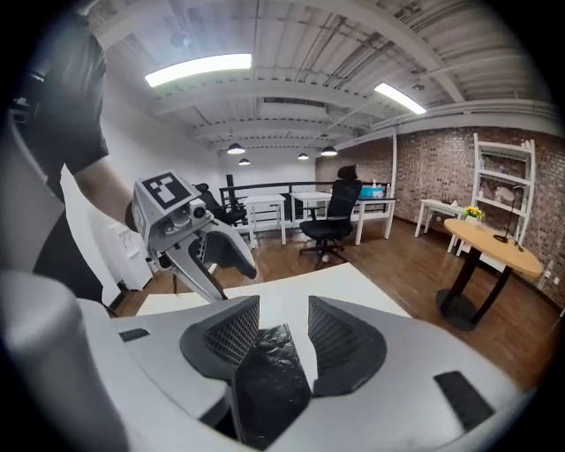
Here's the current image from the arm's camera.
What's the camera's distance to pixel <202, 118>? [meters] 2.651 meters
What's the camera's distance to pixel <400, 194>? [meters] 2.895 meters
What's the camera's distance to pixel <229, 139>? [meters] 4.688 meters
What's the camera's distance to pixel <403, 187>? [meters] 2.749 meters
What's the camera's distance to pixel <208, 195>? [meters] 2.108 meters
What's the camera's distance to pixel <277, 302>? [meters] 0.281 meters
